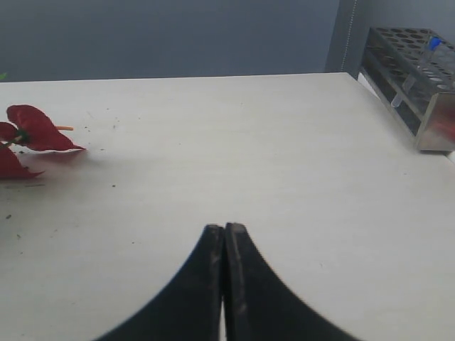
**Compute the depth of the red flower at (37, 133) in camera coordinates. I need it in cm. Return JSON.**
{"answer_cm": 40.6}

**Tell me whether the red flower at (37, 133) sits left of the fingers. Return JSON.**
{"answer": true}

